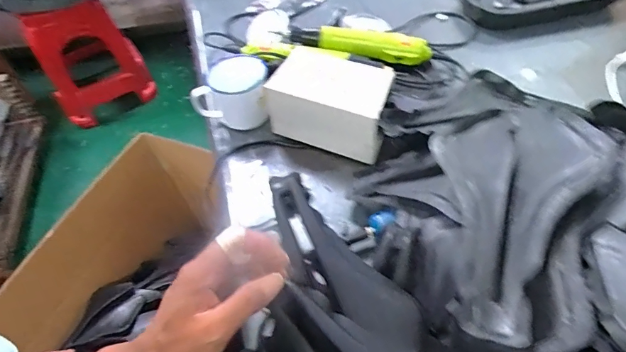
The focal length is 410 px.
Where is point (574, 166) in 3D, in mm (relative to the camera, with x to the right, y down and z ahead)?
(231, -8, 363)

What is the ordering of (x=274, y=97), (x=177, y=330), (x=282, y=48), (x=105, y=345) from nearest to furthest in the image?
(x=177, y=330)
(x=105, y=345)
(x=274, y=97)
(x=282, y=48)

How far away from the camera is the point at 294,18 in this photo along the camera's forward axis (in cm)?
82.2

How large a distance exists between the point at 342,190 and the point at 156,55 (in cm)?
188.0

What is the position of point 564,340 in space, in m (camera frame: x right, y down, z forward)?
(0.191, 0.125, 0.313)

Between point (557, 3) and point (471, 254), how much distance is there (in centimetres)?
59.6

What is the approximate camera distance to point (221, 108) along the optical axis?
629 mm

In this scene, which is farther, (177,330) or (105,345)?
(105,345)

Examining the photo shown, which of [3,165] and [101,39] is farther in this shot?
[101,39]

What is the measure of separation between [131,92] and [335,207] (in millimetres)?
1682

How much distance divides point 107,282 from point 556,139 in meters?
1.097

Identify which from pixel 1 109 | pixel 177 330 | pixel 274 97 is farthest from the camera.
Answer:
pixel 1 109

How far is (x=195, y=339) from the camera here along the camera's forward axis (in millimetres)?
273

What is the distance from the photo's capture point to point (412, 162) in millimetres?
499

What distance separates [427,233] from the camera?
0.429 m

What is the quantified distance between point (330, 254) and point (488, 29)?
562mm

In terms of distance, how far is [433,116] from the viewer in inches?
20.64

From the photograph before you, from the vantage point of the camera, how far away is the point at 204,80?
1.989 feet

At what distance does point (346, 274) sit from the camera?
0.377 m

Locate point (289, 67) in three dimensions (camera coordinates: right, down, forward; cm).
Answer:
(-3.3, -15.5, 58.6)

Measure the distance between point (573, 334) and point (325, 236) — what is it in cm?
21.2

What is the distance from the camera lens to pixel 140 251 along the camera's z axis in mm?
1121

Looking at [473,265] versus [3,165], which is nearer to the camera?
[473,265]
